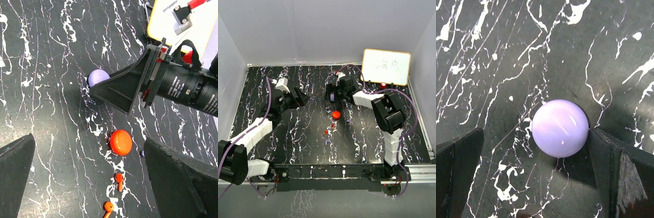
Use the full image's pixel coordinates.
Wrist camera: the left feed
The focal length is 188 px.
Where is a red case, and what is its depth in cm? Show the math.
Position in the image: (121, 142)
Opposite edges: (121, 129), (121, 155)
Size in pixels = 155 − 129 = 26 px
True size ≈ 4.9 cm
Depth = focal length × true size / size in pixels = 188 × 4.9 / 26 = 35.4 cm
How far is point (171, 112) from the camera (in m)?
0.515
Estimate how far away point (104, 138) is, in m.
0.359
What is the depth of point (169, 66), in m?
0.279
